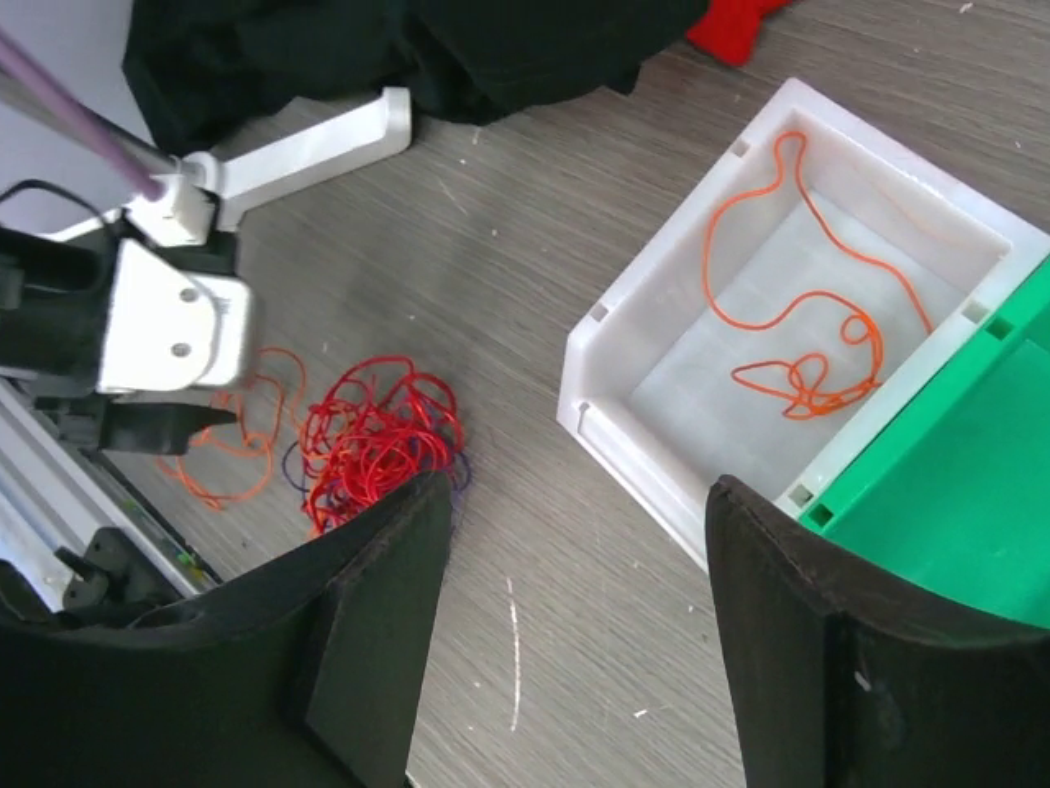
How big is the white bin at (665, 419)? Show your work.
Physical span ≈ 18.0 cm
Edges: (621, 480), (924, 161)
Span in pixels = √((924 - 621)² + (480 - 161)²) = 440 px
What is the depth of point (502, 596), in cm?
38.8
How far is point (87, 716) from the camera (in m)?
0.047
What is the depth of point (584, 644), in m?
0.365
